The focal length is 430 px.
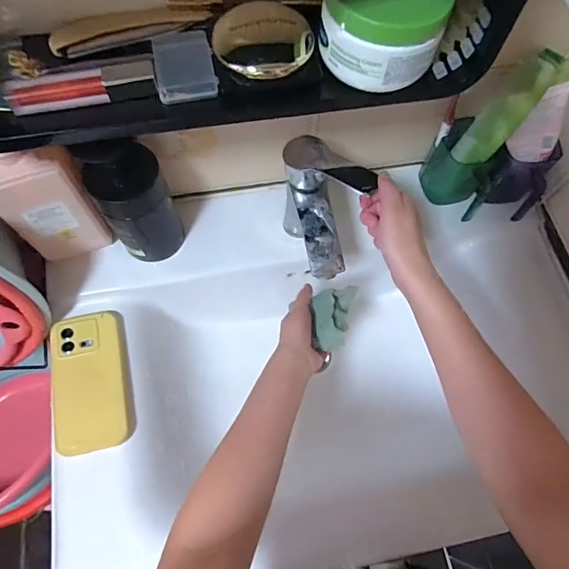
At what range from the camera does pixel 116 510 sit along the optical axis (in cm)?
48.7

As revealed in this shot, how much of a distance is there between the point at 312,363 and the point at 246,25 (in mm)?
328

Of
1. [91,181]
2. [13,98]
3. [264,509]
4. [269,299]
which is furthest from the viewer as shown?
[269,299]

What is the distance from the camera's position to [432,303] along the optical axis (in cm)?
38.6

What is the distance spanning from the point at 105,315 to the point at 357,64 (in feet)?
1.40

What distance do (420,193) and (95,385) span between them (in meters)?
0.52

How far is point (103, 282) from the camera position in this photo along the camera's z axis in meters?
0.59

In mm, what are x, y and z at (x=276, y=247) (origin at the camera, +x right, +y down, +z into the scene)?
(-13, -54, 633)

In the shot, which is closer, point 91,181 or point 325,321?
point 91,181

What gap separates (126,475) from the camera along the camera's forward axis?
0.50 meters

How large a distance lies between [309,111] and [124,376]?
384 mm

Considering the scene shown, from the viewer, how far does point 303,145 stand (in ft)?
1.56

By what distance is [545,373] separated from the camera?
22.89 inches

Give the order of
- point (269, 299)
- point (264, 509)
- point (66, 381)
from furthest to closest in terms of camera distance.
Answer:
point (269, 299)
point (66, 381)
point (264, 509)

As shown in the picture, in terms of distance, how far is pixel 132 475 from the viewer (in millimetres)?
505

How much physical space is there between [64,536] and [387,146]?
634 mm

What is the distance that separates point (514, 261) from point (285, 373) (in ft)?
1.29

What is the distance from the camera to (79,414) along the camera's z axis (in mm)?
507

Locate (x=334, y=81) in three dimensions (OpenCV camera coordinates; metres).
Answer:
(0.041, -0.165, 0.356)

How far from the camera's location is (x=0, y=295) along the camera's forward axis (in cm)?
47.0

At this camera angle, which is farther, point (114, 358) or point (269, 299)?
point (269, 299)

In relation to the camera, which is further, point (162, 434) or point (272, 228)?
point (272, 228)

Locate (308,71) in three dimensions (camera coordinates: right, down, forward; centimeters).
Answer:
(1.9, -17.0, 35.1)
